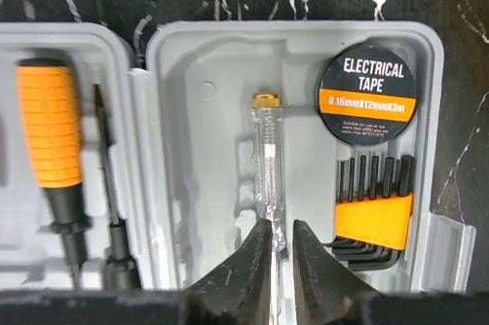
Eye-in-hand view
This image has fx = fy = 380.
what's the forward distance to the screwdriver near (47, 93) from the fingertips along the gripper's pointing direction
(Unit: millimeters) 50 mm along the approach axis.
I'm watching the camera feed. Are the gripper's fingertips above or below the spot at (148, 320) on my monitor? The gripper's fingertips appear above the spot at (148, 320) in the photo.
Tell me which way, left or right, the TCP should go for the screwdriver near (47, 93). Left, I think.
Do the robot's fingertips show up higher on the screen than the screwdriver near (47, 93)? No.
